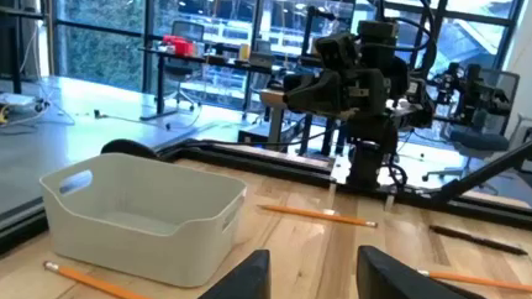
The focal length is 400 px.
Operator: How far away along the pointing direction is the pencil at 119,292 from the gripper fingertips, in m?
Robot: 0.227 m
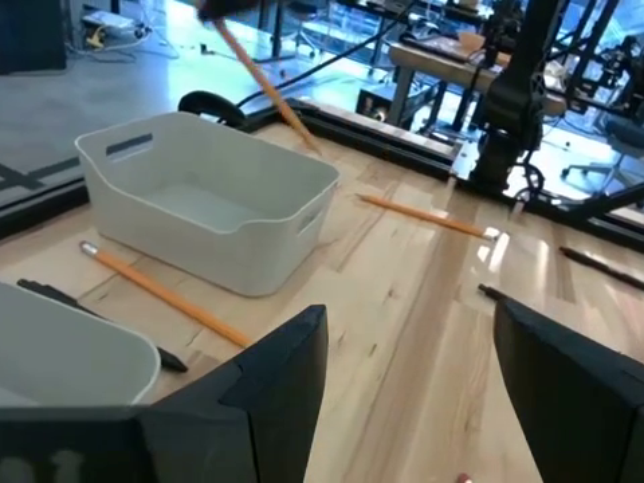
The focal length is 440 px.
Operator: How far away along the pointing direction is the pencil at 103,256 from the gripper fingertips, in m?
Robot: 0.232 m
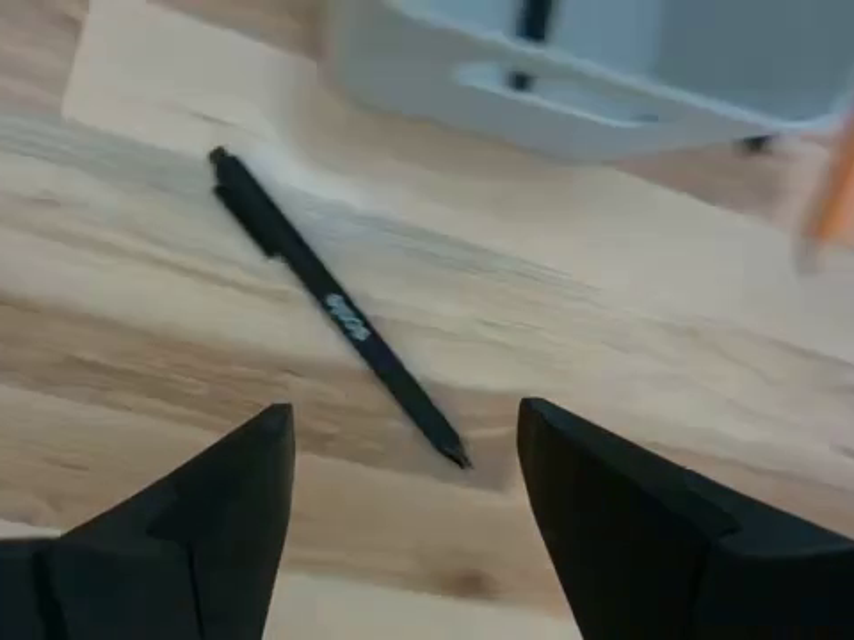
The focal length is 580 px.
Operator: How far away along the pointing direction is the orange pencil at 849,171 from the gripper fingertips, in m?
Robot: 0.154 m
